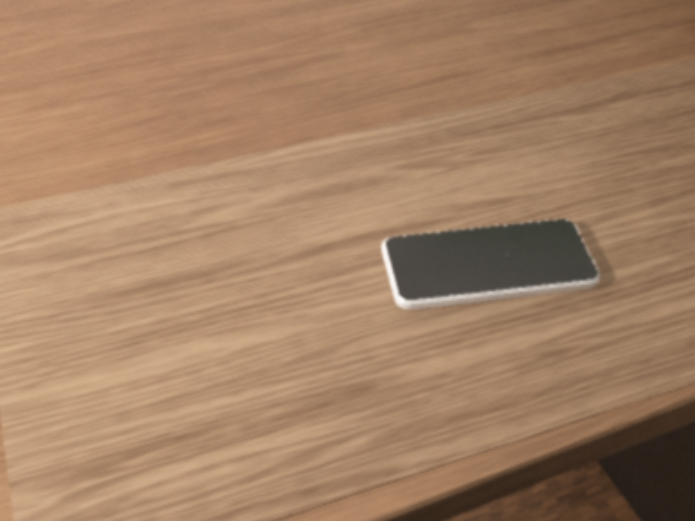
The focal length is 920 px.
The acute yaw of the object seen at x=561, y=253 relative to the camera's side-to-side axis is 8°.
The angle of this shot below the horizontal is 42°.
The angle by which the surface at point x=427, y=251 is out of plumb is 90°.
